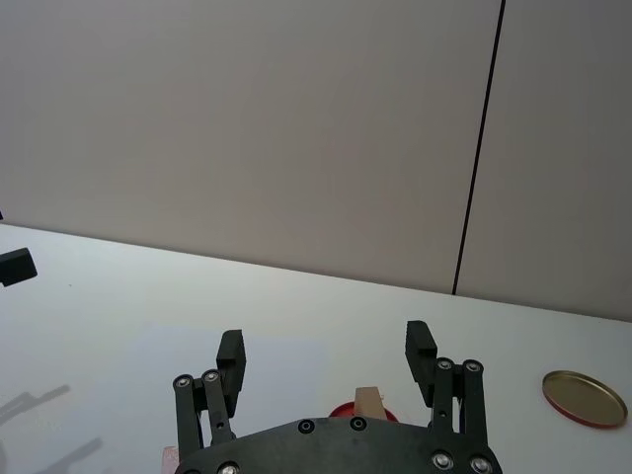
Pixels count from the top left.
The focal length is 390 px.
depth to pixel (422, 301):
529 mm.
pixel (398, 204) compared to the stamp at (367, 403), nearer:
The stamp at (367, 403).
lens-to-pixel (609, 293) distance:
513 mm.
pixel (455, 142) depth value:
508 mm.
